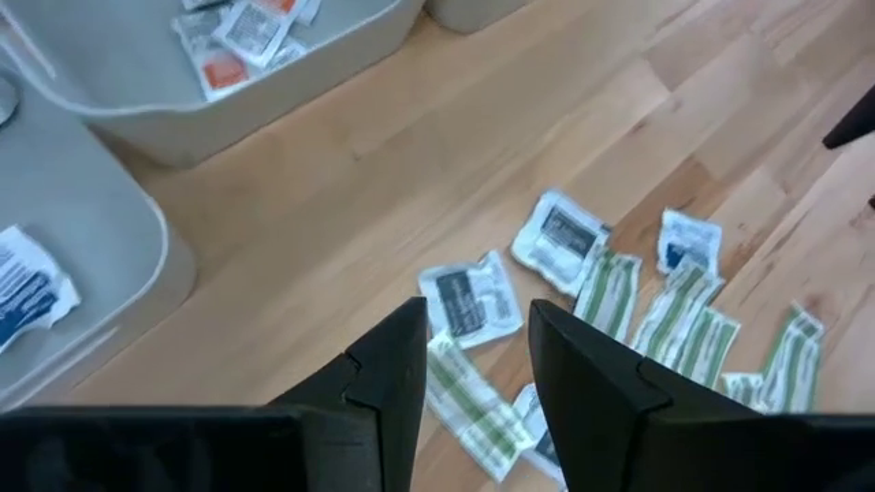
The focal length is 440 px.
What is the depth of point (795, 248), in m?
0.339
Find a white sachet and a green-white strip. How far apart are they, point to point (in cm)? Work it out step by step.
White sachet: pixel (466, 289), depth ≈ 26.2 cm
Green-white strip: pixel (609, 293), depth ≈ 28.5 cm
Difference across the image ≈ 9.3 cm
Depth difference = 28.5 − 26.2 = 2.3 cm
Distance = √(difference across the image² + depth difference²) = √(9.3² + 2.3²) = 9.6 cm
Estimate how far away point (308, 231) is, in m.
0.246
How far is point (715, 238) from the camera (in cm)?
32.0
